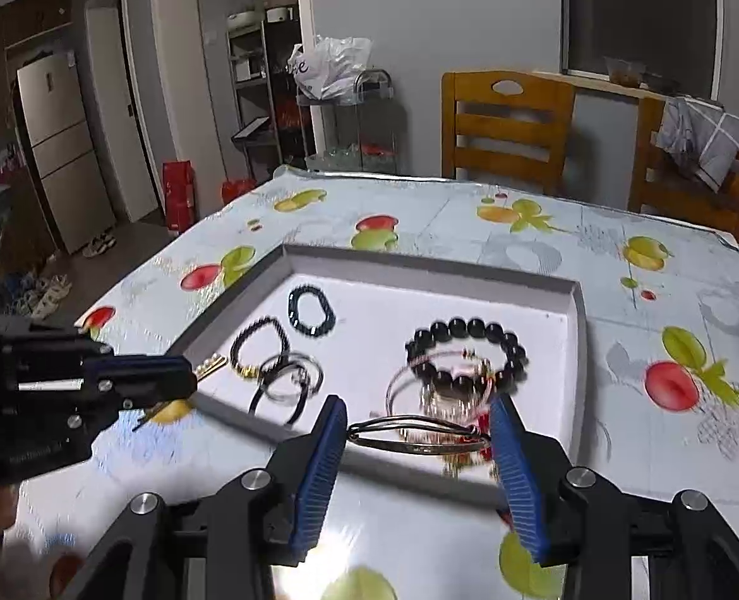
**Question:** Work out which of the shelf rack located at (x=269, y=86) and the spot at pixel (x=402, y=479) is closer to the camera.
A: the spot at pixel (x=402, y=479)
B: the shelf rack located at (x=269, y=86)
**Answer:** A

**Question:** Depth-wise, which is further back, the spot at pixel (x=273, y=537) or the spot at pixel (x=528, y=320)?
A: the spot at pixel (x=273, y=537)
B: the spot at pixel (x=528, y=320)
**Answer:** B

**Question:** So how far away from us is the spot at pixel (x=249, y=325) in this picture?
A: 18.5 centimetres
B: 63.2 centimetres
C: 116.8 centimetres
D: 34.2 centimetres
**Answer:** D

